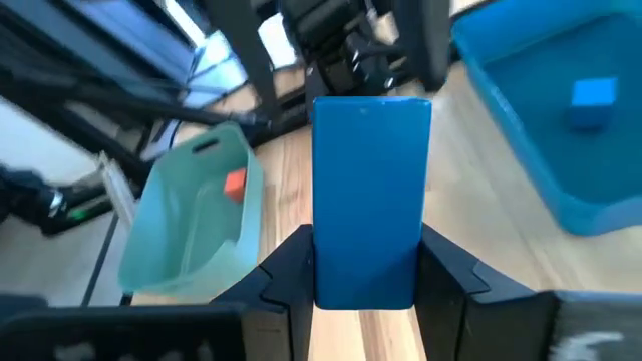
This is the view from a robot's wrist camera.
Prompt: Tell me the distance between the blue cube at pixel column 594, row 94 and the blue block at pixel column 371, row 194. Use centimeters. Answer in JSON.
Response: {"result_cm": 30.3}

Prompt: What is the true length of the blue block, not its size in pixels? Use centimeters. Answer in JSON.
Response: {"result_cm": 5.9}

Prompt: For a 1cm opening, is the blue block narrow enough? Answer in JSON.
Response: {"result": false}

Prompt: How far does the camera sit from the blue cube? Use centimeters. Answer in JSON.
Response: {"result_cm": 27.9}

